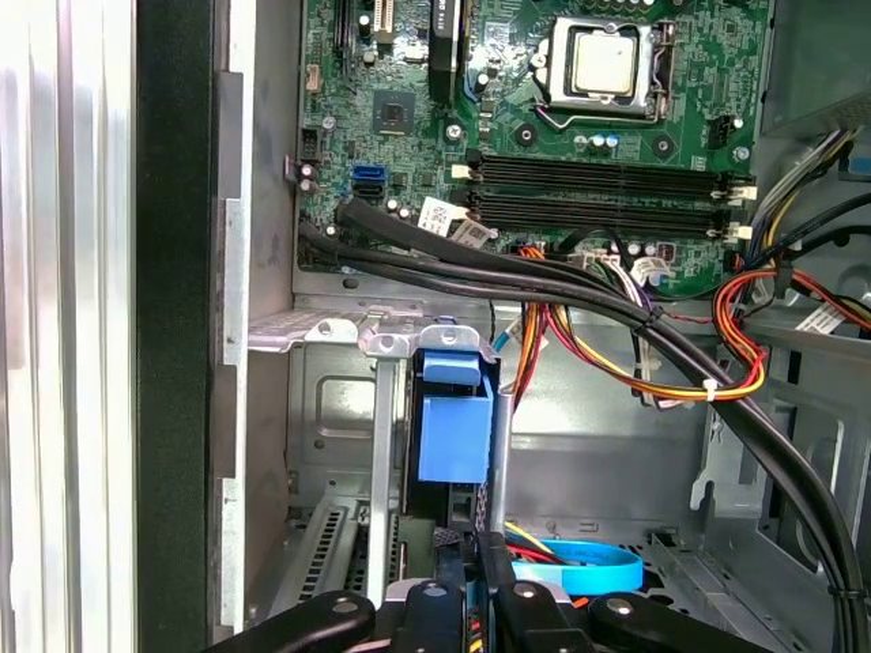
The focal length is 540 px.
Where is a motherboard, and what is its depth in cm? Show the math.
Position in the image: (554, 125)
Opposite edges: (302, 124), (752, 149)
Size in the image = √((752 - 302)² + (149 - 124)²) = 451 px
Real size ≈ 24.5 cm
Distance = focal length × real size / size in the image = 540 × 24.5 / 451 = 29.3 cm
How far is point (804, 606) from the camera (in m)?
0.240
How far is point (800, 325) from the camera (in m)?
0.266
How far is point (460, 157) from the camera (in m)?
0.289
